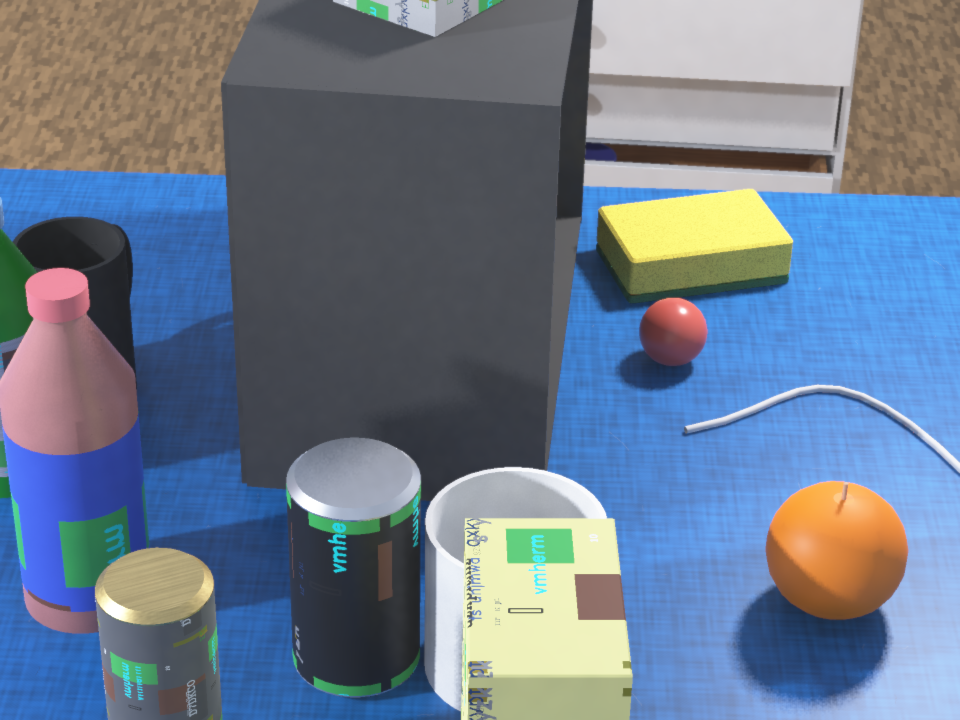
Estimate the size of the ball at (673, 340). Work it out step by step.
Actual size ≈ 4.2 cm
Opposite edges: (673, 298), (673, 365)
Size in pixels = 365 - 298 = 67 px
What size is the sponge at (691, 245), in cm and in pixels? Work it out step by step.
Actual size ≈ 12.6 cm
Opposite edges: (601, 257), (788, 234)
Size in pixels = √((788 - 601)² + (257 - 234)²) = 188 px
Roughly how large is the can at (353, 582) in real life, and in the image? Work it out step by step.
Actual size ≈ 13.3 cm
Opposite edges: (353, 438), (353, 697)
Size in pixels = 697 - 438 = 259 px
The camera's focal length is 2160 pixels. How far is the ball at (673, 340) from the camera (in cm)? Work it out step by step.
Depth = focal length × actual size / size in pixels = 2160 × 4.2 / 67 = 135.4 cm
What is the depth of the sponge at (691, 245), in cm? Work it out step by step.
Depth = focal length × actual size / size in pixels = 2160 × 12.6 / 188 = 144.8 cm
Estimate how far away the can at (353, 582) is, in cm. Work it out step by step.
Depth = focal length × actual size / size in pixels = 2160 × 13.3 / 259 = 110.9 cm
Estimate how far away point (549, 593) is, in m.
0.904
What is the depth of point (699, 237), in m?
1.430
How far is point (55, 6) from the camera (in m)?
4.035
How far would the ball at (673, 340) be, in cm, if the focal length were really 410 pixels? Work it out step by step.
Depth = focal length × actual size / size in pixels = 410 × 4.2 / 67 = 25.7 cm
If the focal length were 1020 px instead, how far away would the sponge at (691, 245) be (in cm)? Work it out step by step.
Depth = focal length × actual size / size in pixels = 1020 × 12.6 / 188 = 68.4 cm
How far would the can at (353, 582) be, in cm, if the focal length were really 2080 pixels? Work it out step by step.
Depth = focal length × actual size / size in pixels = 2080 × 13.3 / 259 = 106.8 cm
